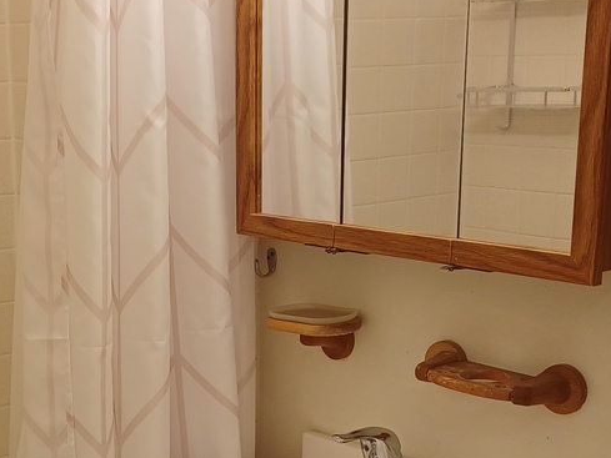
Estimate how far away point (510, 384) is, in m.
1.716
